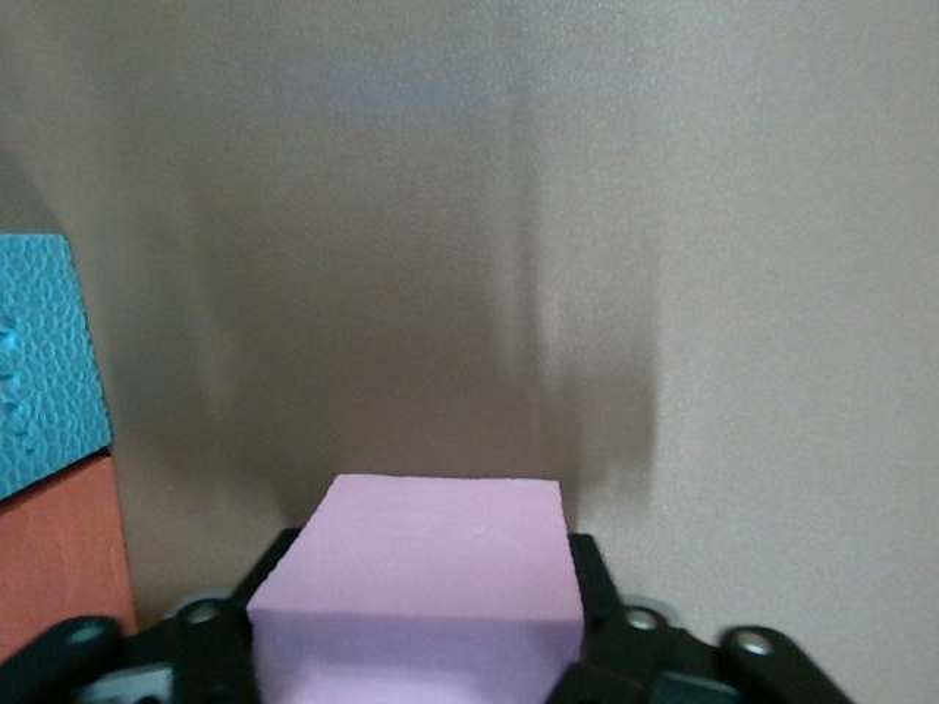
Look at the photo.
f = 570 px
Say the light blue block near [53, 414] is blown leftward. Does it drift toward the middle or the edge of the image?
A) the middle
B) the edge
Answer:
B)
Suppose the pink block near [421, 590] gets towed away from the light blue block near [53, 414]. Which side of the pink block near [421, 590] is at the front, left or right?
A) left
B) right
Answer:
B)
